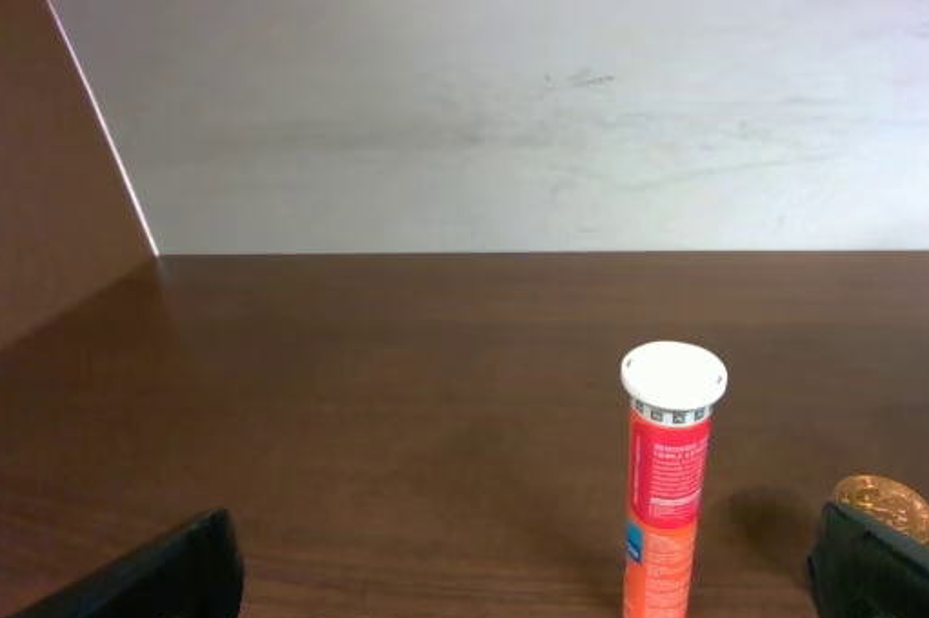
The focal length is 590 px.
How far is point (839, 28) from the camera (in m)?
0.495
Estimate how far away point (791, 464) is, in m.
0.342
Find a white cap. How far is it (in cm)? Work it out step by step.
Location: (671, 371)
Opposite edges: (622, 376), (726, 376)
Apparent size = 726 - 622 = 104 px
Actual size ≈ 3.2 cm
Depth = focal length * actual size / apparent size = 590 * 3.2 / 104 = 18.2 cm
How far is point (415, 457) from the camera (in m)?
0.369
